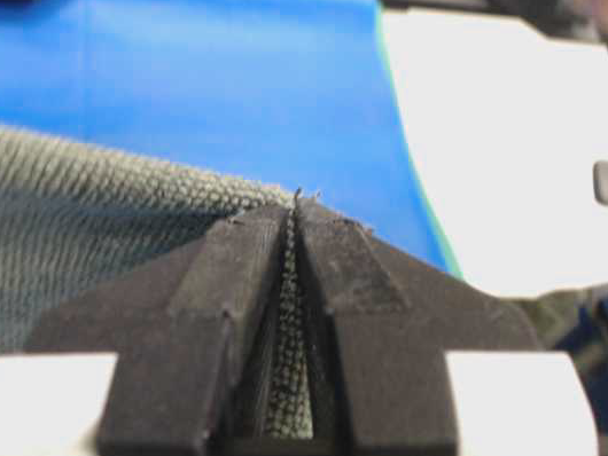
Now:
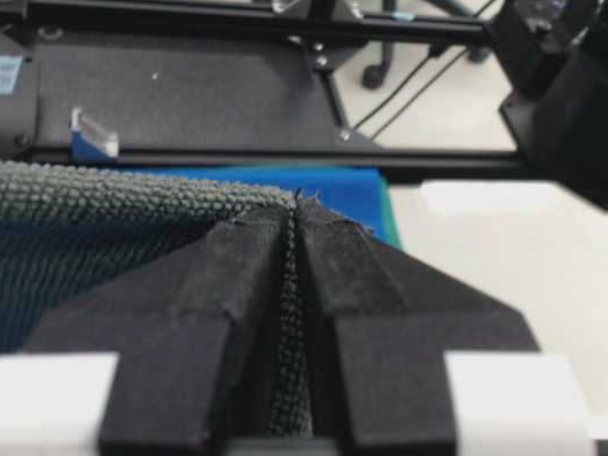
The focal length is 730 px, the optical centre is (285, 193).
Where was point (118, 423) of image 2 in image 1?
on the gripper
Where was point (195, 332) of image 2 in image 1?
on the gripper
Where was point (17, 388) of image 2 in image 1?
on the gripper
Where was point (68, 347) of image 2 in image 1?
on the gripper
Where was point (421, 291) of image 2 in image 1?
on the gripper
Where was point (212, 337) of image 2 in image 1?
on the gripper
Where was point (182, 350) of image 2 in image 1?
on the gripper
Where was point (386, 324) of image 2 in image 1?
on the gripper
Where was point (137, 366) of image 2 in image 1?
on the gripper
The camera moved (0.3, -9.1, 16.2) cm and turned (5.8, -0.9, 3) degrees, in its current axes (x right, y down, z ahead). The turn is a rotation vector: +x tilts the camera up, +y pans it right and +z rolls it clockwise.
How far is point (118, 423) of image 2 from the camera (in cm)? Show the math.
Match in image 1: it moves with the camera, so can't triangulate
Depth by eye ≈ 6.6 cm
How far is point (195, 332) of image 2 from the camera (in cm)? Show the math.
Match in image 1: it moves with the camera, so can't triangulate
Depth by eye ≈ 7.8 cm
